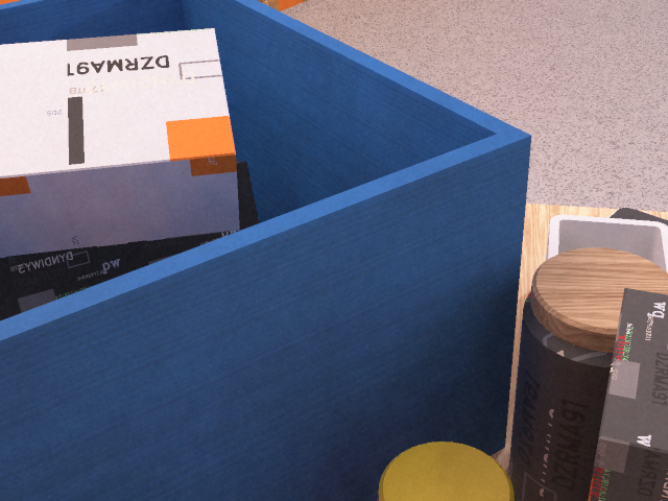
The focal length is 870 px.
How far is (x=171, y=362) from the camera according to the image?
368 millimetres

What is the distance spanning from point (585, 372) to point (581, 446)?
0.166ft

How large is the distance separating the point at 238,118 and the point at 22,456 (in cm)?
40.4

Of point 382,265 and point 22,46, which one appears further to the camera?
point 22,46

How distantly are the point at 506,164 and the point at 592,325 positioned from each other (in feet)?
0.290

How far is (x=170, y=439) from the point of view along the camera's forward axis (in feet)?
1.272

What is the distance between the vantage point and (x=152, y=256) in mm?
568

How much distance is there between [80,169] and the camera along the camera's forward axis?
44.6cm

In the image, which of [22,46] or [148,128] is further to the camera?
[22,46]

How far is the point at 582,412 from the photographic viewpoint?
443 mm

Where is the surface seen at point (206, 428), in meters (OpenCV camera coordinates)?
(-0.058, 0.081, 0.397)

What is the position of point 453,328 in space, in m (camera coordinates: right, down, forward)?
(0.064, 0.042, 0.468)

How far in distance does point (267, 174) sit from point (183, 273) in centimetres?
34.8

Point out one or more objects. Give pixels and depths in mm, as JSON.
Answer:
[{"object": "jar", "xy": [570, 366], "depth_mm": 432}, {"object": "box", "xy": [69, 145], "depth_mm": 455}]

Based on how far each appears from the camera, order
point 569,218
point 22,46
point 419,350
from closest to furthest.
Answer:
point 419,350 → point 22,46 → point 569,218

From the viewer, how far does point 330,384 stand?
432 millimetres

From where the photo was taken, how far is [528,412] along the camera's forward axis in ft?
1.551

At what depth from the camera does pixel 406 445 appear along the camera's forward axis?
1.615 ft
